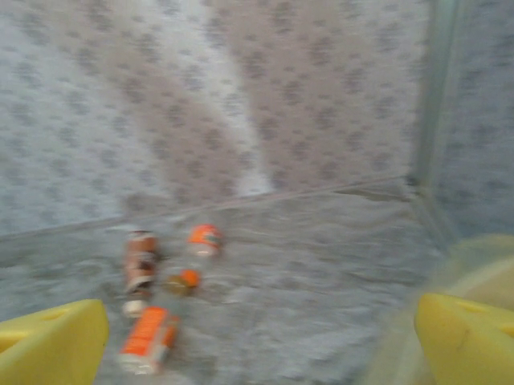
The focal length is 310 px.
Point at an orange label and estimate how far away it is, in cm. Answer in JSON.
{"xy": [206, 234], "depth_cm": 59.8}
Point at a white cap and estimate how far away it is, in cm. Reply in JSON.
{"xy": [132, 308], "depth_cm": 52.9}
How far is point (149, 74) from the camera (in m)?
0.563
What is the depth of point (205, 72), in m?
0.563
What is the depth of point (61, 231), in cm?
78.3
